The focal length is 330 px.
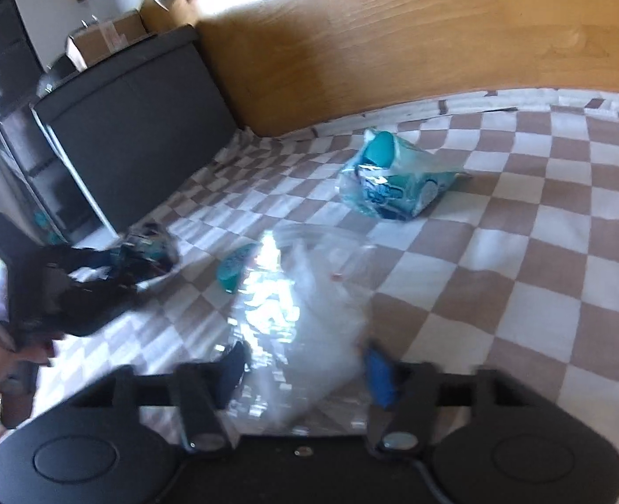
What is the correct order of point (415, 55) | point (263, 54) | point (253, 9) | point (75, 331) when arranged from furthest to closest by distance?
point (263, 54) > point (253, 9) > point (415, 55) > point (75, 331)

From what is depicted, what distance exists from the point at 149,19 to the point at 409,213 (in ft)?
2.967

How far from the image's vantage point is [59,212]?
1.036 m

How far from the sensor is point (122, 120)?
0.523 metres

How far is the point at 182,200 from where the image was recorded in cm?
59.4

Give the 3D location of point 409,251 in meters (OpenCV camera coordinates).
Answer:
(0.067, -0.001, 0.211)

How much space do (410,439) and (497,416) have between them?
2.2 centimetres

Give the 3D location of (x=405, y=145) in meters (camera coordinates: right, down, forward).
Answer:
(0.065, -0.072, 0.207)

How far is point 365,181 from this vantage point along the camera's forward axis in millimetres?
225

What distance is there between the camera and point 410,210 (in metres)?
0.229

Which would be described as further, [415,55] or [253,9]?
[253,9]

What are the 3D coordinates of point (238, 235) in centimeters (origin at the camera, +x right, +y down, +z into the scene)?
(-7.9, -1.8, 36.1)

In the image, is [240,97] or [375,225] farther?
[240,97]

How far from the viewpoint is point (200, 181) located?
630 mm

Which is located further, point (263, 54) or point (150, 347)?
point (263, 54)

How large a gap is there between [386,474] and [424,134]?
1.220 ft

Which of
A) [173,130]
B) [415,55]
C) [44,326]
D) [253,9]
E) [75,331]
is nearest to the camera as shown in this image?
[44,326]

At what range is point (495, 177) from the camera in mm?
233

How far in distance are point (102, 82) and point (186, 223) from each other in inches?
13.76

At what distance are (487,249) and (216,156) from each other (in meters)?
0.609

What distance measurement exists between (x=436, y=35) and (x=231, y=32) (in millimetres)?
402

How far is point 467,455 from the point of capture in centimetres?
4.7

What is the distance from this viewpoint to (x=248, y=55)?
1.762ft
